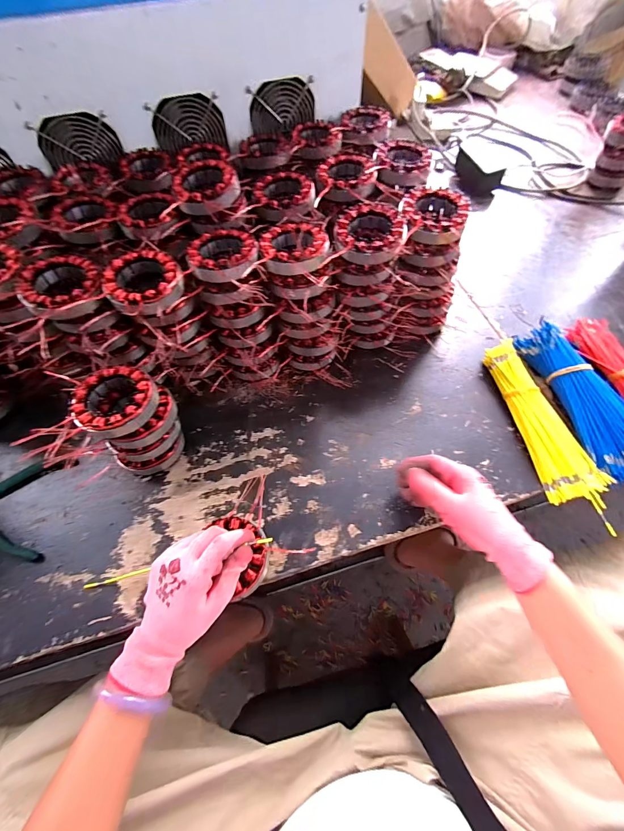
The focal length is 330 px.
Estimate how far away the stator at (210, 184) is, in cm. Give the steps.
Edge pixels: (172, 188), (240, 188)
Physical size ≈ 9.2 cm
Size in the image = 240 - 172 = 68 px
Depth = focal length · physical size / size in the image = 330 · 9.2 / 68 = 44.6 cm
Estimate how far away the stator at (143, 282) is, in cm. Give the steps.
Edge pixels: (102, 282), (184, 282)
Physical size ≈ 9.8 cm
Size in the image = 184 - 102 = 82 px
Depth = focal length · physical size / size in the image = 330 · 9.8 / 82 = 39.4 cm
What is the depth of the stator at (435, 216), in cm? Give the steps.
Edge pixels: (401, 212), (469, 212)
Physical size ≈ 8.9 cm
Size in the image = 469 - 401 = 68 px
Depth = focal length · physical size / size in the image = 330 · 8.9 / 68 = 43.2 cm
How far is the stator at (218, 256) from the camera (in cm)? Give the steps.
Edge pixels: (186, 256), (258, 256)
Physical size ≈ 9.0 cm
Size in the image = 258 - 186 = 72 px
Depth = focal length · physical size / size in the image = 330 · 9.0 / 72 = 41.2 cm
